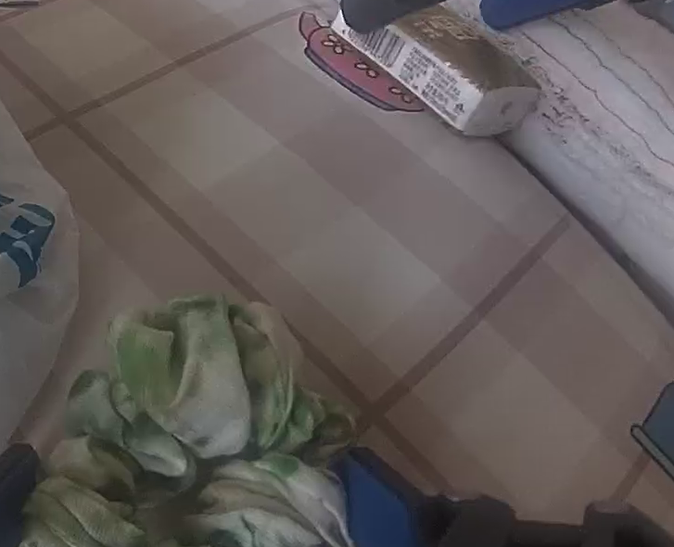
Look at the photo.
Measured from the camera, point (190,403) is 129 millimeters away.
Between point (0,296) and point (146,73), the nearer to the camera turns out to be point (0,296).
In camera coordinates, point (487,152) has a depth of 269 millimeters.
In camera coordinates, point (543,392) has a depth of 207 millimeters.
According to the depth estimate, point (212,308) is 138 millimeters from the camera.
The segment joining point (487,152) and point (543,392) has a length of 104 millimeters.
